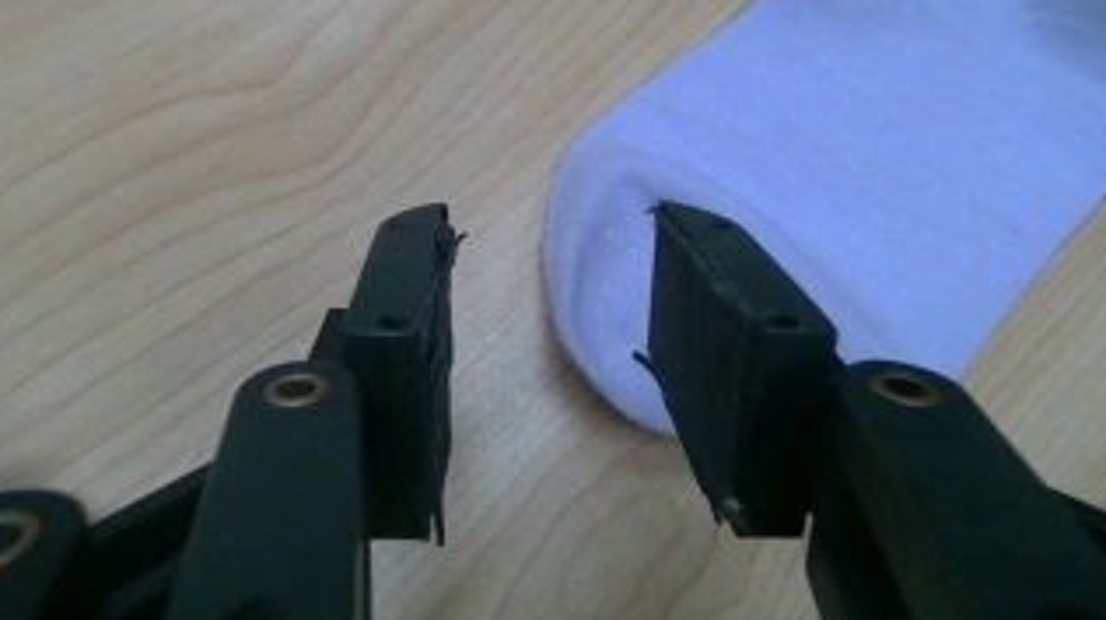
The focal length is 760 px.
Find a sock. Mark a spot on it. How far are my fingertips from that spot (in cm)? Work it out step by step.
Where the fingertips would meet: at (537, 275), depth: about 11.4 cm
Sock: at (918, 110), depth: about 16.6 cm
Ahead = object depth - fingertip depth = 16.6 - 11.4 = 5.2 cm
Right of the fingertips: about 8.9 cm
Down from the fingertips: about -3.3 cm
Distance = sqrt(ahead^2 + right^2 + down^2) = sqrt(5.2^2 + 8.9^2 + (-3.3)^2) = 10.8 cm
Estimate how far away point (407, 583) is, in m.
0.12
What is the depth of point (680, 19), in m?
0.18
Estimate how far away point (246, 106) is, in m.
0.17
